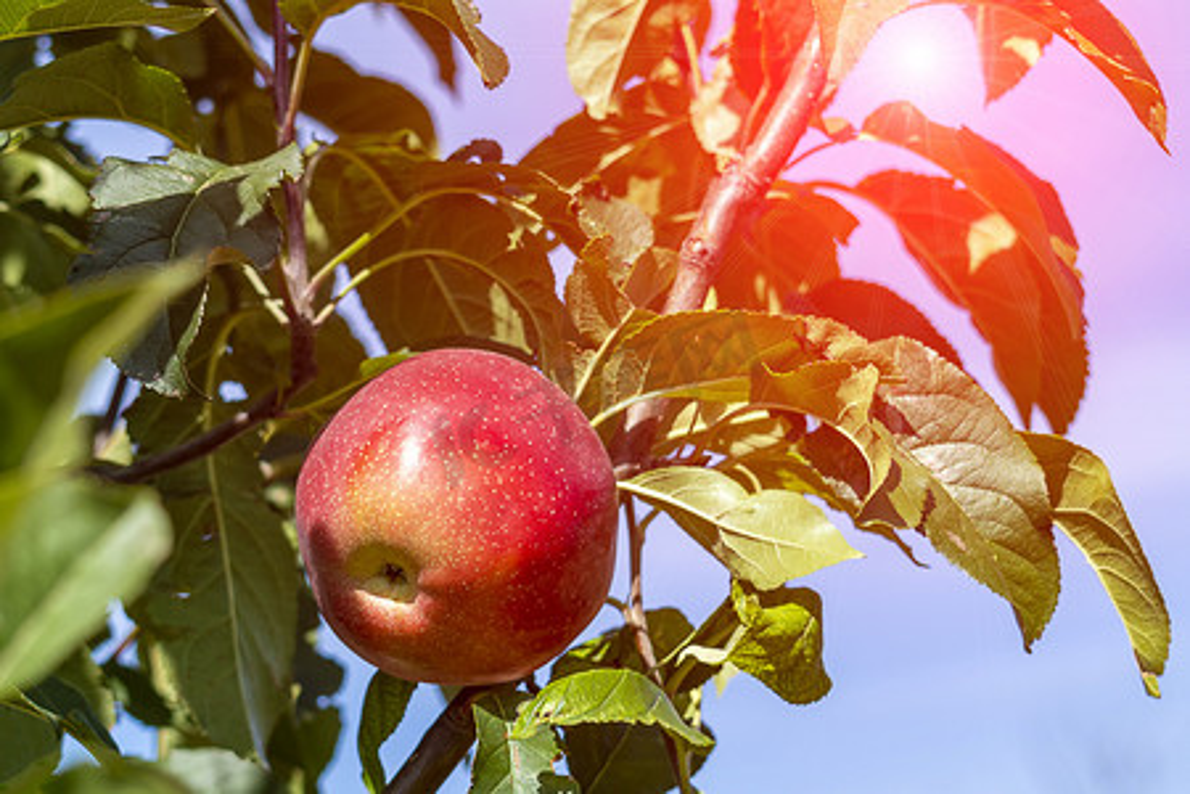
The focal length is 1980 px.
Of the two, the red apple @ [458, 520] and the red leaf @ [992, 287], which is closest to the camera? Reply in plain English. Depth-wise, of the red apple @ [458, 520] and the red leaf @ [992, 287], the nearer is the red apple.
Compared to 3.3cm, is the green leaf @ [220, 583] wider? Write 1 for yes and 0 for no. 1
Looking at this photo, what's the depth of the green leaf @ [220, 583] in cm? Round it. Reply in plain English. The scene depth at the green leaf @ [220, 583] is 56cm.
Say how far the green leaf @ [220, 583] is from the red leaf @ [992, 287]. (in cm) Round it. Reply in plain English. The red leaf @ [992, 287] lies at a distance from the green leaf @ [220, 583] of about 23cm.
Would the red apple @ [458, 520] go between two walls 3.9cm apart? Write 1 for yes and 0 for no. 0
